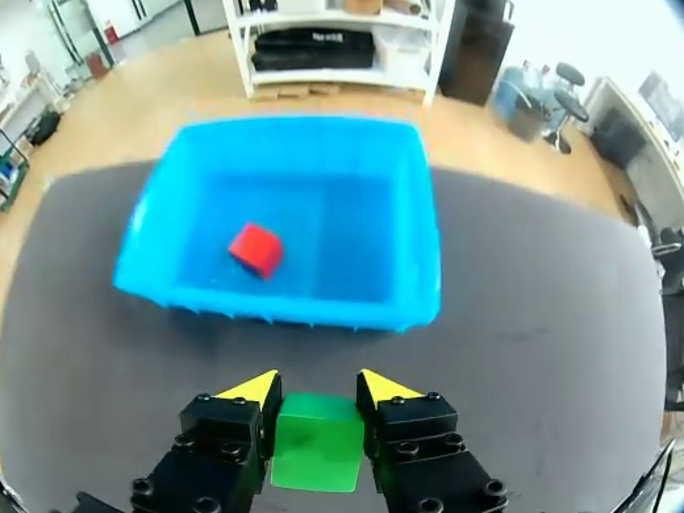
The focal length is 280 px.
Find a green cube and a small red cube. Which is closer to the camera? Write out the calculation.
Green cube: at (318, 449), depth ≈ 9.3 cm
Small red cube: at (257, 247), depth ≈ 21.4 cm
Compare the depths: 9.3 < 21.4
Answer: green cube
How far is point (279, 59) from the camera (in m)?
1.225
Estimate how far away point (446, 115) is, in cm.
134.9
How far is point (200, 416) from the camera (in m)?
0.070
